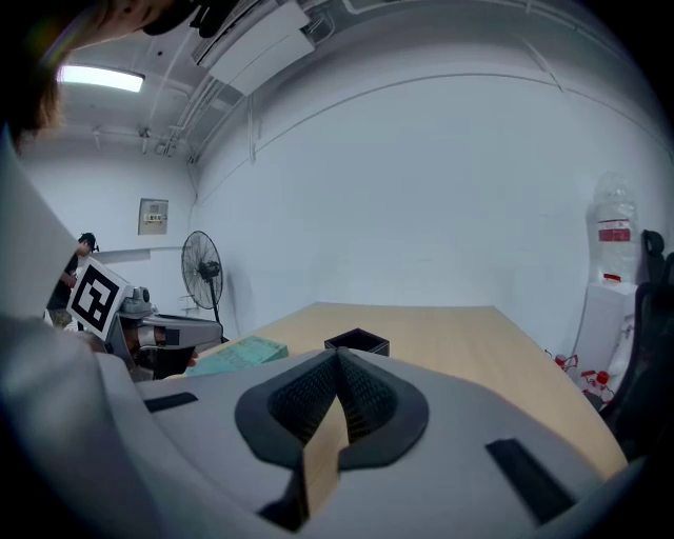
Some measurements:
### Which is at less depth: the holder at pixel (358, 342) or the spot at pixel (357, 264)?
holder at pixel (358, 342)

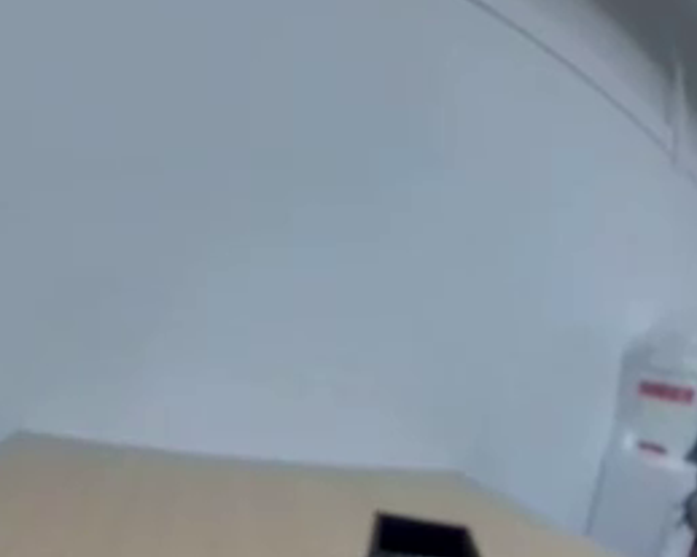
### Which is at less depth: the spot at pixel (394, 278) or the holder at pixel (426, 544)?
holder at pixel (426, 544)

